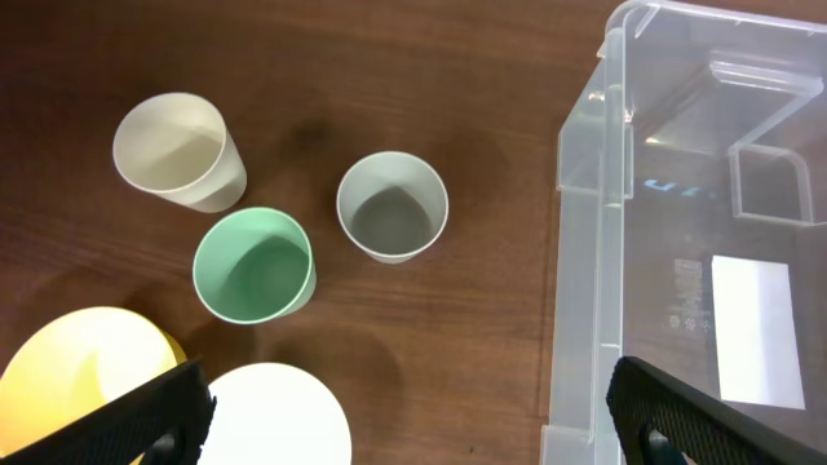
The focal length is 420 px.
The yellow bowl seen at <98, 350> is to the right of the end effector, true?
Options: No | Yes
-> No
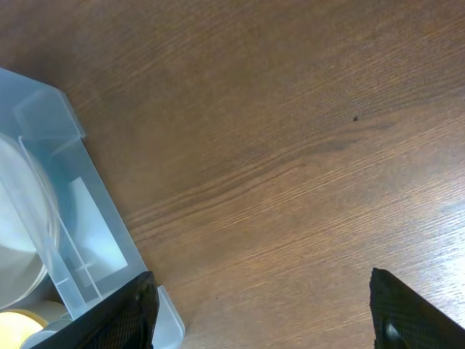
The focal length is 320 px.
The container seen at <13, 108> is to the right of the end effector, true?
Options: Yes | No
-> No
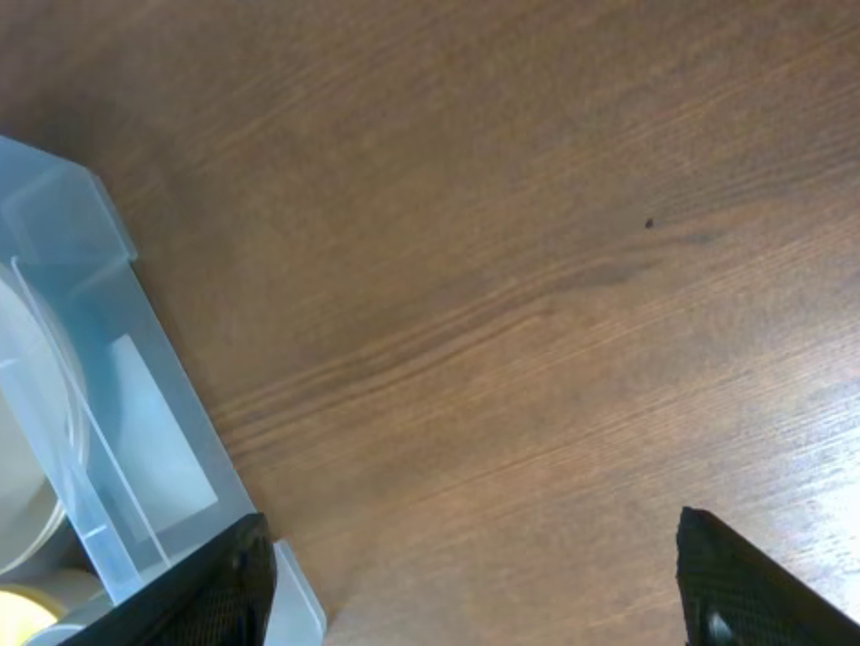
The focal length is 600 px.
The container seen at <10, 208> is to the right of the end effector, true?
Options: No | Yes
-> No
